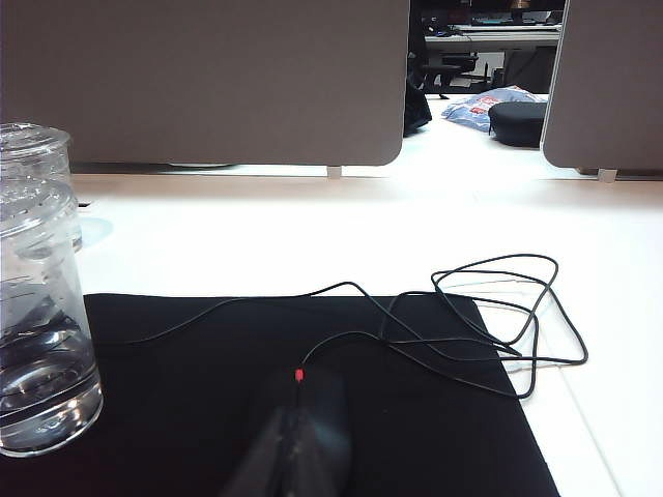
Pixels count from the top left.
What's the camera's distance to the surface at x=125, y=303? (in centimetres) The surface at x=125, y=303 sits about 42cm away.
Depth to the surface at x=239, y=311, please. (in centimetres) Roughly 41cm from the viewpoint.
What's the z-distance of the surface at x=15, y=245 from the camera? (in centimetres) That's 23cm.
does the surface at x=487, y=144 exceed 40cm in distance from the camera
Yes or no? yes
The surface at x=540, y=208 closer than 50cm to the lens? Yes or no? no
How much distance separates the camera from the surface at x=244, y=89? (in centimetres) I'd estimate 67cm.
Guess how far the surface at x=642, y=106 is from the lens. (in centimetres) Depth: 65cm.
